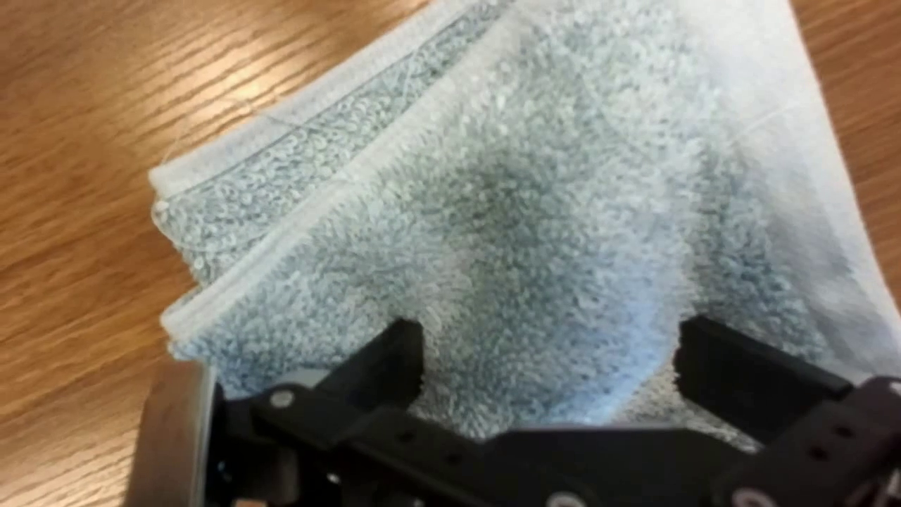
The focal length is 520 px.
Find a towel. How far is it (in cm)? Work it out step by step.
Location: (493, 210)
Endpoints: (156, 224), (862, 224)
Span in pixels = 862 - 156 = 706 px
Real span: about 19.5 cm
Distance from the camera = focal length * real span / span in pixels = 520 * 19.5 / 706 = 14.4 cm
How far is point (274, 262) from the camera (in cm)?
14.8
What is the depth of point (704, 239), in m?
0.147
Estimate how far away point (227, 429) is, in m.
0.092
